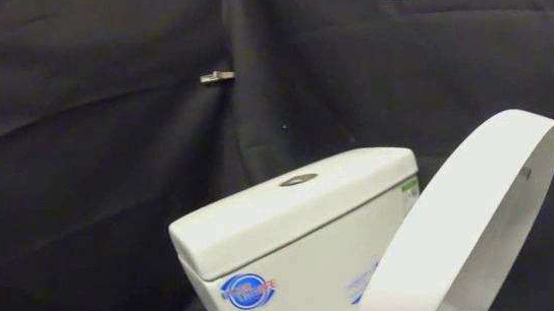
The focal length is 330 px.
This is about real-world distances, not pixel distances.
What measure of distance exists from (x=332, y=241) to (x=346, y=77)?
27.93 inches

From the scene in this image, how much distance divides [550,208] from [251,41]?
3.933ft

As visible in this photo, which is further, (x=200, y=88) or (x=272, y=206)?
(x=200, y=88)

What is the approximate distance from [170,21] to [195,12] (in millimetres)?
109

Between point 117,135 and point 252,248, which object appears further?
point 117,135

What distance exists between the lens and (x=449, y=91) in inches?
27.08

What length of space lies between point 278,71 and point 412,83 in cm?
57.9

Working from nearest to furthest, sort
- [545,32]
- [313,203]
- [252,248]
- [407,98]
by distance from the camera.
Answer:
[252,248], [313,203], [545,32], [407,98]

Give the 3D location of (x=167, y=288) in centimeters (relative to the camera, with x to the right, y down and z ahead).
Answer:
(-45.6, 52.9, 114.8)

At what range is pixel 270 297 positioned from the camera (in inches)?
12.35

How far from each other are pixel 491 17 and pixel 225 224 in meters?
0.687

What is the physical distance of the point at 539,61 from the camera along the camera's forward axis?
19.59 inches

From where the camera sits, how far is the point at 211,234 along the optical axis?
30.3 centimetres

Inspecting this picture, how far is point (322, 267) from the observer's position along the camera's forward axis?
35.4 cm

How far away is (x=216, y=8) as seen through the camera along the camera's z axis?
126.1 cm

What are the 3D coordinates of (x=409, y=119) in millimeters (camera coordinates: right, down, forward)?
(325, -114, 796)

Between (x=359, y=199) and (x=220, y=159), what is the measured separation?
3.168 ft

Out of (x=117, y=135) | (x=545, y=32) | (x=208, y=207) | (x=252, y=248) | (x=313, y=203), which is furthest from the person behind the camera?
(x=117, y=135)

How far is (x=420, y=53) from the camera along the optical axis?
0.733m

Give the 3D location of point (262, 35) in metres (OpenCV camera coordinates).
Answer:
(-0.096, -0.543, 1.251)

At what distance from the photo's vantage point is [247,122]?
1276 millimetres

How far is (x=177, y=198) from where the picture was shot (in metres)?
1.202

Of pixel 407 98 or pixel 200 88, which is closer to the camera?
pixel 407 98
